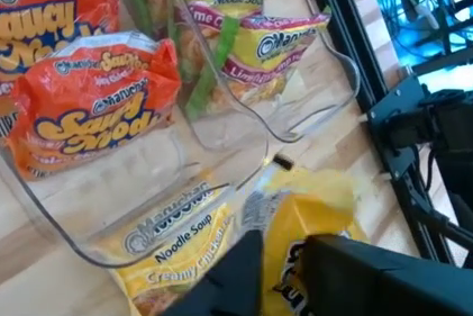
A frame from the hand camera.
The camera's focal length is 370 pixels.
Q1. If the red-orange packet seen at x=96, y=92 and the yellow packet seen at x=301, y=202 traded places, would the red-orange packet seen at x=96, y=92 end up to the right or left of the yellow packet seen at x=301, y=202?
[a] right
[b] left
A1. [a]

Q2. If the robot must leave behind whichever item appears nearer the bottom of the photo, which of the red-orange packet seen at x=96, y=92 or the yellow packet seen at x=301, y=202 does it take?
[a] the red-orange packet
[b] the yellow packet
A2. [a]

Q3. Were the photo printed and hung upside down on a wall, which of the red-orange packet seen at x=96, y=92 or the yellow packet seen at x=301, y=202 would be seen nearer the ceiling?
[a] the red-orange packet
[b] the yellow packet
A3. [b]

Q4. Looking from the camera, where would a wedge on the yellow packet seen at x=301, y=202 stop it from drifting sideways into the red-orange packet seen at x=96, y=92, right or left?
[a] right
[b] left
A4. [b]

